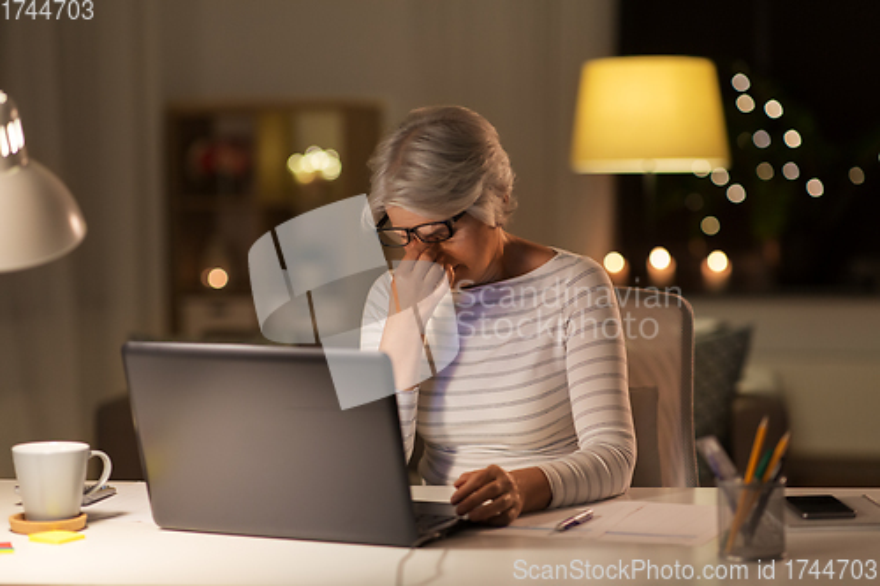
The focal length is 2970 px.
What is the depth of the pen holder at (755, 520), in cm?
363.0
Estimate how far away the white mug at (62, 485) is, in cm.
379.6
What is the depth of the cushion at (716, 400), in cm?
654.1
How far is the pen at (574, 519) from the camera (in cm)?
378.7
